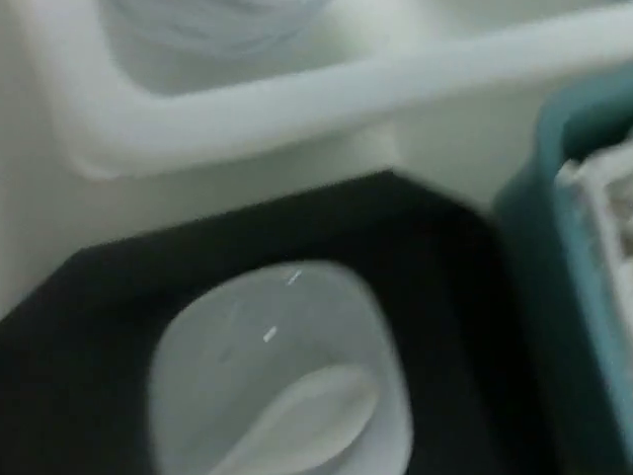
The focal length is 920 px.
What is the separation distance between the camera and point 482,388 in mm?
519

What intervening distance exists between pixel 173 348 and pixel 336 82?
0.156 metres

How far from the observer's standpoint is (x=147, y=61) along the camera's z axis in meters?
0.455

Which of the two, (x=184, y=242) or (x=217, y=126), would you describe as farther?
(x=184, y=242)

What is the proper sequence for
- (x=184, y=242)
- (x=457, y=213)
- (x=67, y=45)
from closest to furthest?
(x=67, y=45)
(x=184, y=242)
(x=457, y=213)

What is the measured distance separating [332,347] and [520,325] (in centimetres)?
11.9

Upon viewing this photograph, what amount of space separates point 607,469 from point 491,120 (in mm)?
220

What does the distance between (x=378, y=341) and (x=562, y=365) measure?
10.2 centimetres

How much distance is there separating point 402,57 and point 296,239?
0.138m

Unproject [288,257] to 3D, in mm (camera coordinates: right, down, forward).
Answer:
(-14, 10, 472)

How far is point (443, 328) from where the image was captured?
1.692 ft

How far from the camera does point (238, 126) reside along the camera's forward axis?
325 mm

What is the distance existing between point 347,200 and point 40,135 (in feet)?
0.515

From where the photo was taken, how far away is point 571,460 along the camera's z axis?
19.72 inches

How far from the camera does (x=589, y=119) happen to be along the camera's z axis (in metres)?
0.455

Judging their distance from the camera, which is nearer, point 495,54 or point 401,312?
point 495,54

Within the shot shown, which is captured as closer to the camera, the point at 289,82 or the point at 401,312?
the point at 289,82

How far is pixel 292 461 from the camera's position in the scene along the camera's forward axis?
1.446 ft

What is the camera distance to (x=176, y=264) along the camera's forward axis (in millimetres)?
438

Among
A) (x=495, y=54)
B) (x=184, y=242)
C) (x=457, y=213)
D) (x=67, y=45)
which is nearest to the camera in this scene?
(x=67, y=45)

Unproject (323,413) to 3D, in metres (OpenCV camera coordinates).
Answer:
(0.004, 0.087, 0.452)

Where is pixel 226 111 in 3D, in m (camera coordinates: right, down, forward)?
(-0.031, -0.044, 0.325)

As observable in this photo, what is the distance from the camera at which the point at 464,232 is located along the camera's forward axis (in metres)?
0.529
